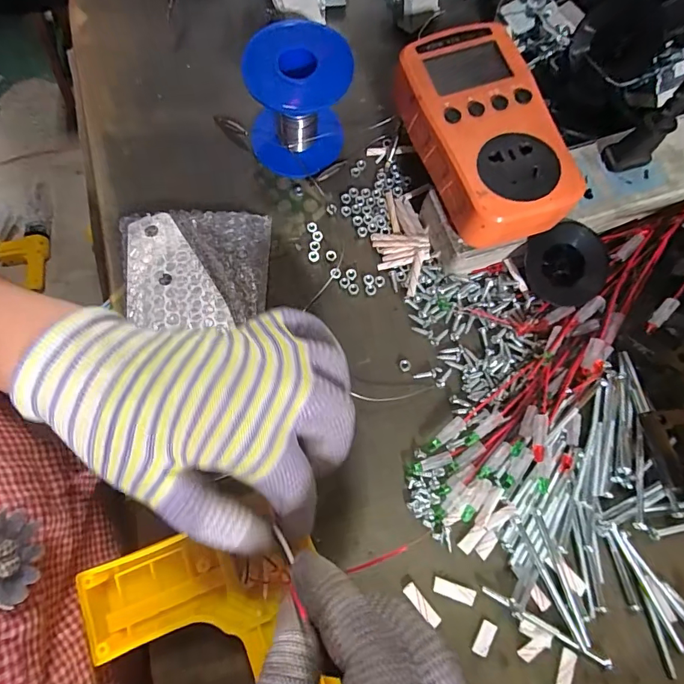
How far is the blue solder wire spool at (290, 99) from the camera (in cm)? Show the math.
Edge pixels: (297, 19), (297, 180)
Physical size ≈ 10.5 cm
Size in the image = 180 − 19 = 161 px
Focal length ≈ 430 px
Distance from the camera = focal length × physical size ÷ size in the image = 430 × 10.5 ÷ 161 = 28.0 cm
